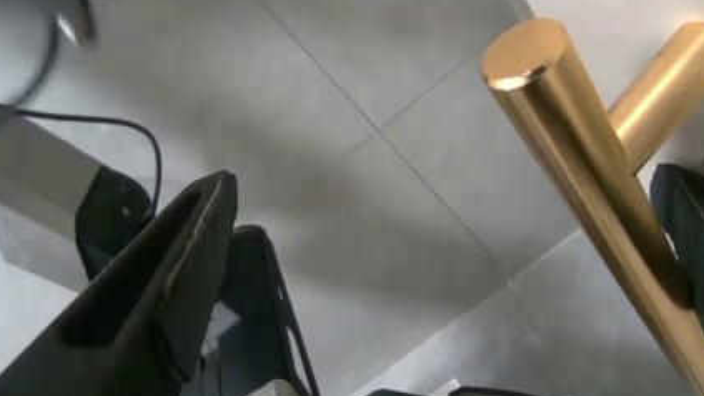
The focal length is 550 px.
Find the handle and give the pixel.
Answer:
[591, 150]

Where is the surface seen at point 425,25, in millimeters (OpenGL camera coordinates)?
(79, 183, -575)

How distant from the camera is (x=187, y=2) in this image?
20.97 inches

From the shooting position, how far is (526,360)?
761mm

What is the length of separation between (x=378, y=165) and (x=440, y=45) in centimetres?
16.8

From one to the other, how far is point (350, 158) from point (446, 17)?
204 millimetres

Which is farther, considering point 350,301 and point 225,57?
point 350,301

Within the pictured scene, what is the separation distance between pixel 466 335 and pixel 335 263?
0.251m

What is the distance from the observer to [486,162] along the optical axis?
709mm

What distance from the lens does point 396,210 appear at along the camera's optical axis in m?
0.733

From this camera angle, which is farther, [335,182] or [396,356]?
[396,356]

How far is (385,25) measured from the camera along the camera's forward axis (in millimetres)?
571

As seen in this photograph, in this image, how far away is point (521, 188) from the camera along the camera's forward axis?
749 millimetres

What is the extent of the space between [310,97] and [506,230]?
1.198 feet

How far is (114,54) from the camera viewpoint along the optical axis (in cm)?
55.7

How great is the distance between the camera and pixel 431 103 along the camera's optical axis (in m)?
0.643

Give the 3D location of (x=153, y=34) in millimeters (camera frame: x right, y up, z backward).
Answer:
(-187, 157, -544)
